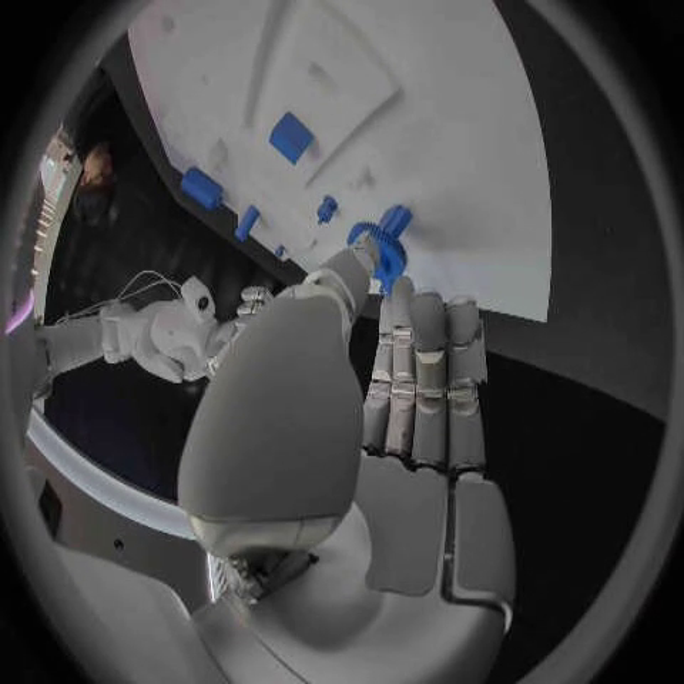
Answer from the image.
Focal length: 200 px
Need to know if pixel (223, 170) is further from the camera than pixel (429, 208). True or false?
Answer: true
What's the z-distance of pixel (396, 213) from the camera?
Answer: about 11.6cm
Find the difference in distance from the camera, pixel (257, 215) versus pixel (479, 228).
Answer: about 11.8cm
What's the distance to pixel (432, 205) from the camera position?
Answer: about 10.5cm
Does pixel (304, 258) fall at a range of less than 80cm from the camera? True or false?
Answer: true
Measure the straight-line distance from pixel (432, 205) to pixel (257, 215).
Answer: about 21.0cm
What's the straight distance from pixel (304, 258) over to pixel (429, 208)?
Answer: about 25.3cm
